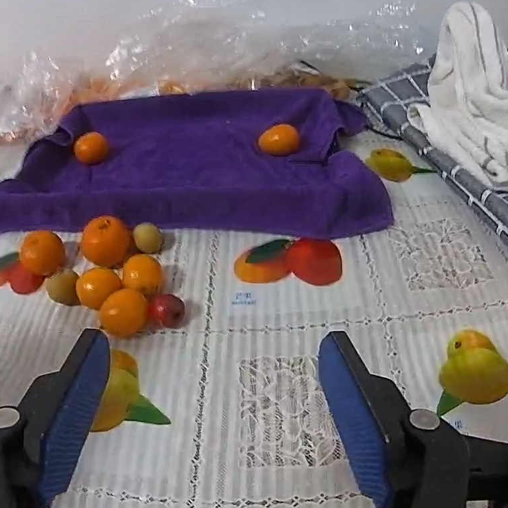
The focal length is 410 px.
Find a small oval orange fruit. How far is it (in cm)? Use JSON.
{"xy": [281, 138], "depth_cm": 41.0}
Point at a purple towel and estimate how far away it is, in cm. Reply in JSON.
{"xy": [185, 162], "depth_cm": 43.6}
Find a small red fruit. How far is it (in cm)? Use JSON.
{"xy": [166, 307], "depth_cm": 27.7}
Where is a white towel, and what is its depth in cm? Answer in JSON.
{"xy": [489, 114], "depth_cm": 31.7}
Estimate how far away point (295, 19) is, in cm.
48.0
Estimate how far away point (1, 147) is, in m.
0.55
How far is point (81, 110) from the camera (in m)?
0.52
